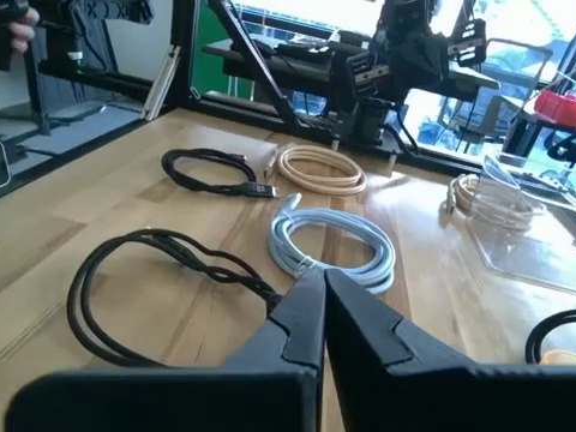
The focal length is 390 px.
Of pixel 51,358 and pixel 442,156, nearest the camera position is pixel 51,358.
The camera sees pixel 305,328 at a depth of 70 mm.
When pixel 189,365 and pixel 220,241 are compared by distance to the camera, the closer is pixel 189,365.
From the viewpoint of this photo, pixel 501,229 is 536 mm away.
